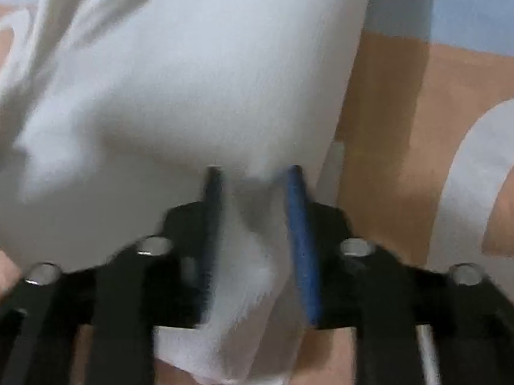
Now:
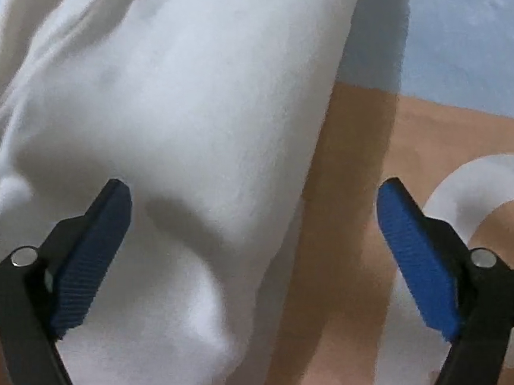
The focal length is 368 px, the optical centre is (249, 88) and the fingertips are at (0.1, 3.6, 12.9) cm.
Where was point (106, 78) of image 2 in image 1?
[147, 37]
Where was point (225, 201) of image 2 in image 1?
[260, 145]
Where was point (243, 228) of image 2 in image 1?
[279, 170]
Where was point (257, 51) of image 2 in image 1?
[286, 9]
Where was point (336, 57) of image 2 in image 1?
[362, 7]
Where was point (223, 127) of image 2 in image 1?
[256, 78]
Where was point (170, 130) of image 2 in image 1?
[206, 84]
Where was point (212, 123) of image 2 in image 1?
[245, 74]
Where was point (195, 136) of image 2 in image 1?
[230, 87]
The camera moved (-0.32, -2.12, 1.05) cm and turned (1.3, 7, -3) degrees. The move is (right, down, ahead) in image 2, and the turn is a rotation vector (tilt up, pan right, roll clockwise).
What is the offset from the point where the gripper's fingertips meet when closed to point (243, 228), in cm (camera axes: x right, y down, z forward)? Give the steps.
Same point in image 1: (279, 170)
Lens distortion: too large to triangulate
Depth by eye ≈ 12.2 cm
Right of the camera ≈ -0.2 cm
Down from the camera ≈ 4.9 cm
From the fingertips = (right, down, depth) - fingertips = (-0.2, 4.9, 12.2) - (0.1, 3.6, 12.9) = (-0.3, 1.3, -0.7) cm
Is that point where the fingertips would close? maybe
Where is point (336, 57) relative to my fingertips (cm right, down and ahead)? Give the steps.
Same point in image 1: (362, 7)
Lens distortion: too large to triangulate
Depth by eye ≈ 17.3 cm
Right of the camera = (x - centre x) * depth / focal length = (336 - 249) * 17.3 / 368 = 4.1 cm
Down from the camera = (y - centre y) * depth / focal length = (57 - 88) * 17.3 / 368 = -1.5 cm
From the fingertips = (right, down, depth) - fingertips = (4.1, -1.5, 17.3) - (0.1, 3.6, 12.9) = (4.0, -5.1, 4.4) cm
Is that point where the fingertips would close? no
